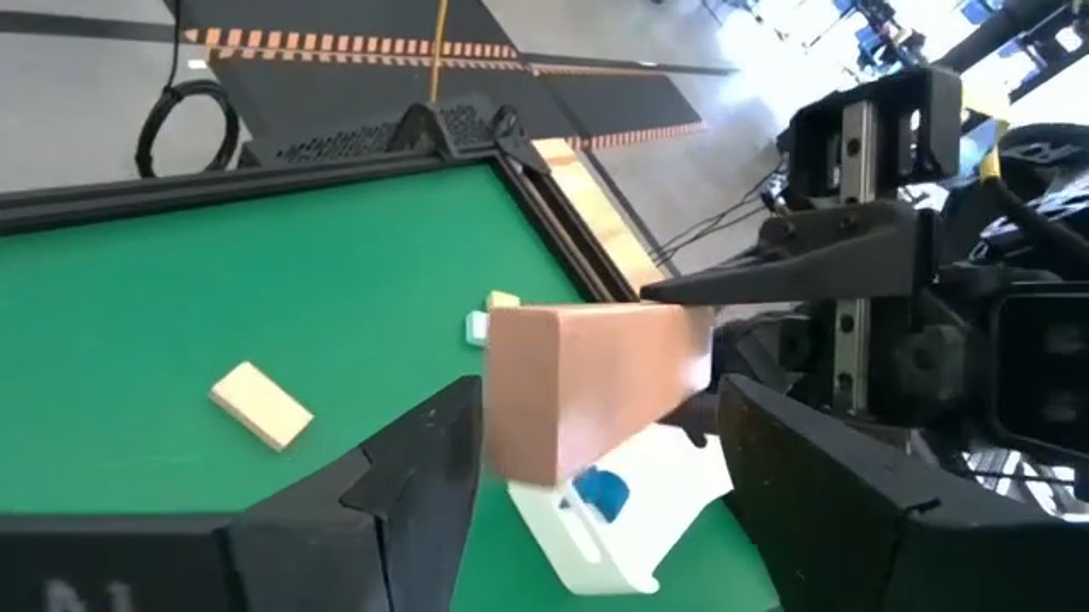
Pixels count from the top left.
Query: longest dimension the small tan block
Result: Probably 0.061 m.
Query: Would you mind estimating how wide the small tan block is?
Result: About 0.033 m.
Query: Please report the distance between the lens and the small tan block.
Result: I'd say 0.366 m.
